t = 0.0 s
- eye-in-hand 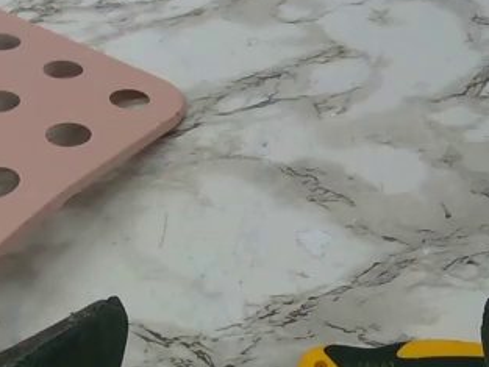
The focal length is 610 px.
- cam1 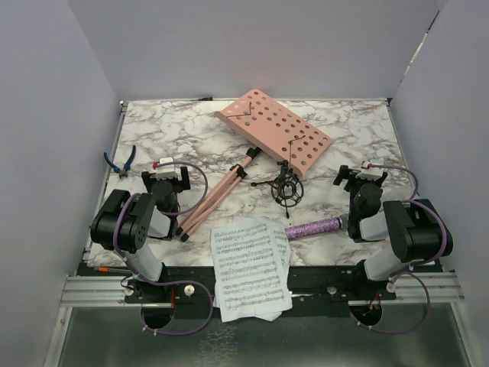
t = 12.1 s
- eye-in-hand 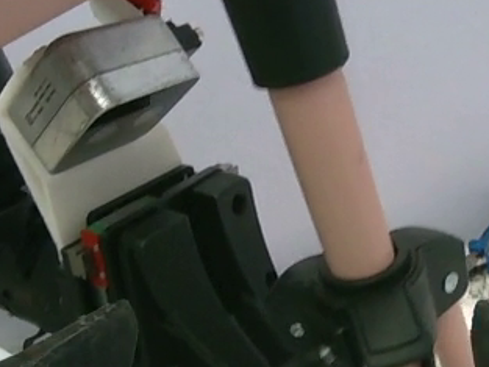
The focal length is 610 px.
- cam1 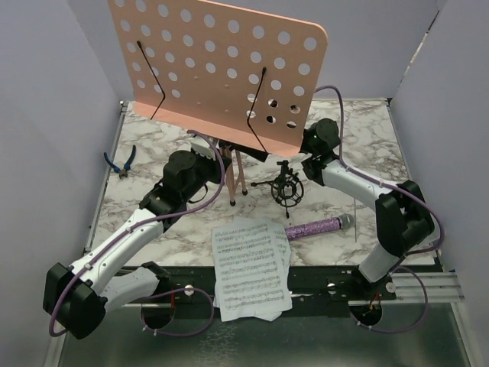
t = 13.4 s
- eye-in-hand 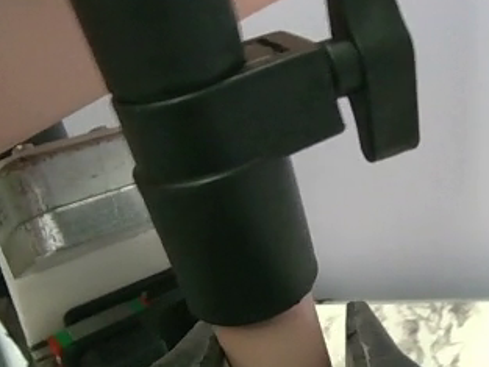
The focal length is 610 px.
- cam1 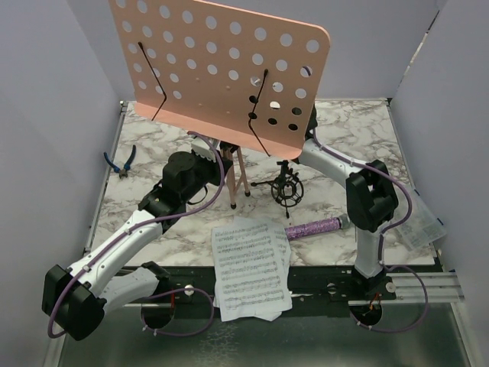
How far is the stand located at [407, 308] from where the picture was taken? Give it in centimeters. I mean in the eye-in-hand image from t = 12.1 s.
15.4 centimetres
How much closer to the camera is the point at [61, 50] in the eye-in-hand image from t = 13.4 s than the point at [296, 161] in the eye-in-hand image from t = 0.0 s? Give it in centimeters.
17.9 centimetres
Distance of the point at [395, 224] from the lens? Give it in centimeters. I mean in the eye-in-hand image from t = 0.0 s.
26.9 centimetres
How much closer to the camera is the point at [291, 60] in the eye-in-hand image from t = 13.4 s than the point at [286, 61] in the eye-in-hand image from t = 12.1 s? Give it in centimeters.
4.7 centimetres
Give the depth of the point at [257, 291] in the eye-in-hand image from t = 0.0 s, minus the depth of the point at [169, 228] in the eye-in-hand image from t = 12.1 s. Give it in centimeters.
5.7 centimetres
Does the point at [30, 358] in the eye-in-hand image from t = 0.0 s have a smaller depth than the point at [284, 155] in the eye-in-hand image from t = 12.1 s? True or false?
true
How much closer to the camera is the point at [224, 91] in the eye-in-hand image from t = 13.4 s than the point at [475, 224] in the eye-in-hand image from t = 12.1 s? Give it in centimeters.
62.7 centimetres
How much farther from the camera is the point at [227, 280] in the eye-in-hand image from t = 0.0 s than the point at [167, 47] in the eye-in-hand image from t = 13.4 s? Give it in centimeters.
17.3 centimetres
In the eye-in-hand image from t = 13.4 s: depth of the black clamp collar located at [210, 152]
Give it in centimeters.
9.1 centimetres
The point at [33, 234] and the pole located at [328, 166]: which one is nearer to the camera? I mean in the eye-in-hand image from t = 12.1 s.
the pole located at [328, 166]
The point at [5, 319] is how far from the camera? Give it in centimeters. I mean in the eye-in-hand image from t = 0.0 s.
26.0 centimetres
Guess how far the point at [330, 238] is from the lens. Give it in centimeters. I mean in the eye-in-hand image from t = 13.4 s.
71.3 centimetres
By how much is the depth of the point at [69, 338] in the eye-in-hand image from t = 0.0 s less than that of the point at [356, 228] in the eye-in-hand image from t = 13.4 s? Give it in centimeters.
57.1 centimetres
